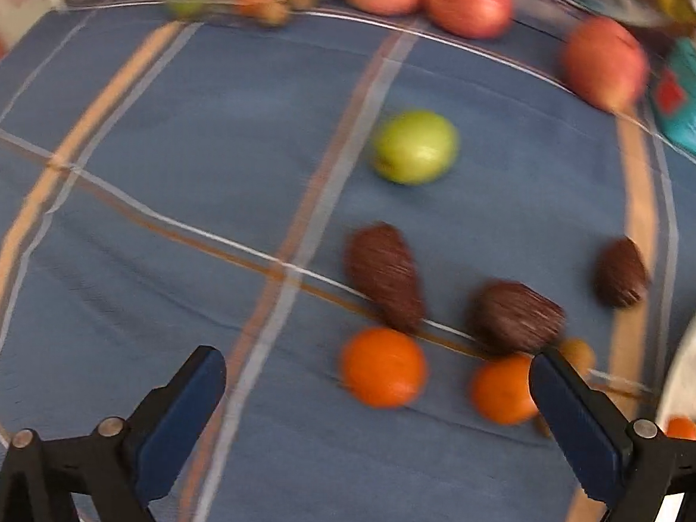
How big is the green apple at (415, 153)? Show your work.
Actual span ≈ 4.3 cm
Edges: (415, 110), (415, 185)
Apparent span = 185 − 110 = 75 px
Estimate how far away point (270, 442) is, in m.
0.155
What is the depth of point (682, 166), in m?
0.237
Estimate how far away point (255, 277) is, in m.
0.188
